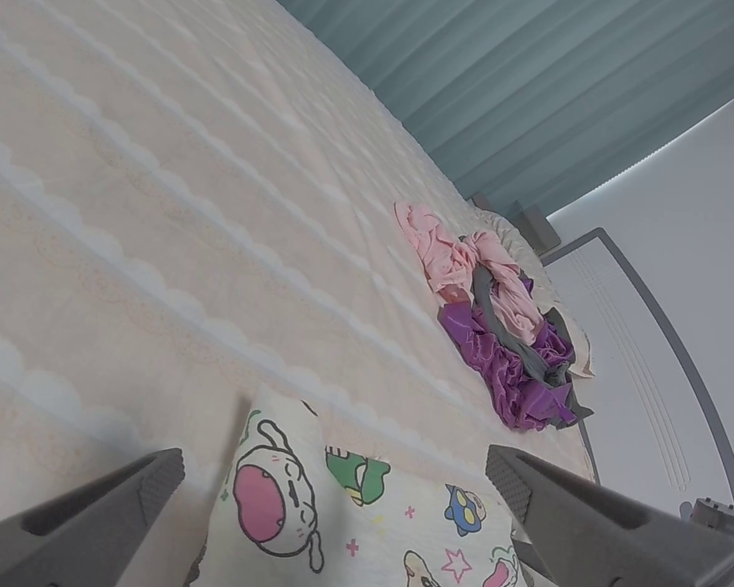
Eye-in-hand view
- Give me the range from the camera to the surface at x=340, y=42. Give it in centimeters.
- 114.0 cm
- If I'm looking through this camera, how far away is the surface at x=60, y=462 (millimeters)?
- 80 mm
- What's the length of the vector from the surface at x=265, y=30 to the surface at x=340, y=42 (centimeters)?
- 81.0 cm
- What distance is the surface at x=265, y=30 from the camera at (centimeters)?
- 52.0 cm
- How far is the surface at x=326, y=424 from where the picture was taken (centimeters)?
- 19.5 cm
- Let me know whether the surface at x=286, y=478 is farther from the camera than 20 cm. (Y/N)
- N
